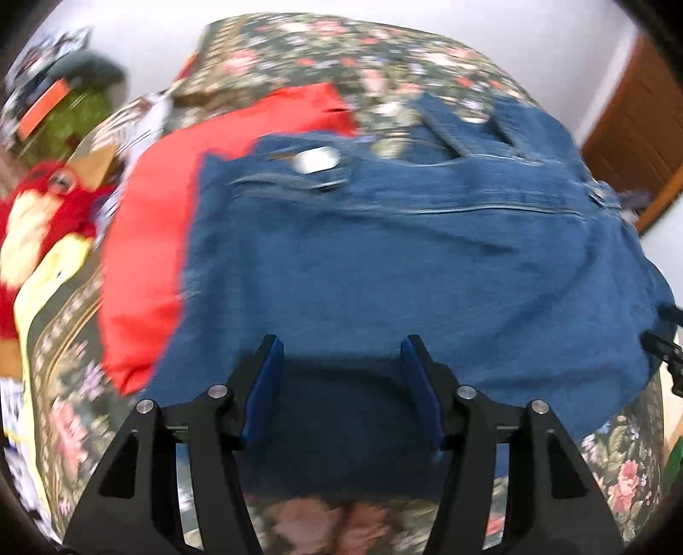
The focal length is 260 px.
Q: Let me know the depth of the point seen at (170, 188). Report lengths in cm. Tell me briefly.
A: Maybe 17.6 centimeters.
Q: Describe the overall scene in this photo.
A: A blue denim garment lies on a surface covered with a floral-patterned fabric, with a bright red cloth item partly beneath it. A red fuzzy toy and other colourful clutter sit at the left, and a brown panel is visible at the upper right. Black gripper fingers reach in from the bottom edge.
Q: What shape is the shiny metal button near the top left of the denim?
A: The button looks like a flattened oval from this angle.
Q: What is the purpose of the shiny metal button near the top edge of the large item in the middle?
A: Fastening
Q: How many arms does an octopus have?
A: An octopus has eight arms.
